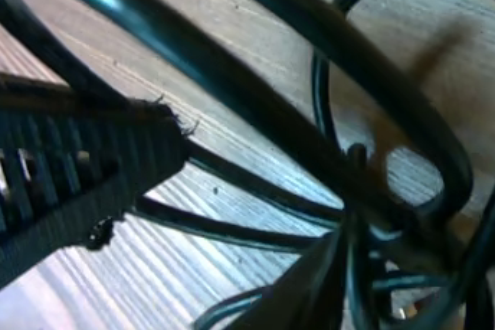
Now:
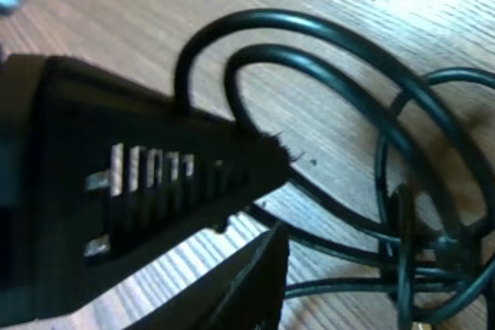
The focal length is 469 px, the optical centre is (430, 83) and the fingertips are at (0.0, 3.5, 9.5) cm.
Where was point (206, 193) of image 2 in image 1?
[46, 198]
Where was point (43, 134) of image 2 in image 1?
out of view
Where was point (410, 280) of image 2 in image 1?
[364, 291]
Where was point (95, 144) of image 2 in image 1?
out of view
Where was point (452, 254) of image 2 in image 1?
[401, 253]
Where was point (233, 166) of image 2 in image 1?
[89, 152]
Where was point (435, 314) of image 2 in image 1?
out of view
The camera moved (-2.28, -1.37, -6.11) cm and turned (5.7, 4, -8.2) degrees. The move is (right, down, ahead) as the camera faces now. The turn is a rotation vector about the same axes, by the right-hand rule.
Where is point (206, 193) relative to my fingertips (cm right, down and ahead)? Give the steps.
Match in image 1: (46, 198)
Lens distortion: small
With the camera's turn undone = (46, 198) rotated by (-5.7, -4, 8.2) degrees = (-40, 194)
Parallax in x = -40 - 206 = -246 px
Pixels from centre = -40 - 430 = -470 px
Depth = (focal length * move right - pixels from centre * move ahead) / parallax = (469 * (-2.28) - (-470) * (-6.11)) / (-246) = (-1069.32 - 2871.7) / (-246) = -3941.02 / (-246) = 16.0 cm
Right of the camera = (x - centre x) * depth / focal length = (206 - 430) * 16.0 / 469 = -7.6 cm
Down from the camera = (y - centre y) * depth / focal length = (193 - 83) * 16.0 / 469 = 3.8 cm
Offset = (right, down, depth) - fingertips = (-7.6, 3.8, 16.0) - (0.0, 3.5, 9.5) = (-7.6, 0.3, 6.5) cm
Between the fingers? no
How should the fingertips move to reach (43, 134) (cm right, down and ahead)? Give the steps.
Match in image 1: out of view, so can't triangulate
Estimated depth: about 11.3 cm
Right of the camera: about -9.5 cm
Down from the camera: about 1.2 cm
Offset = (right, down, depth) - fingertips = (-9.5, 1.2, 11.3) - (0.0, 3.5, 9.5) = (-9.5, -2.3, 1.8) cm
Between the fingers? no
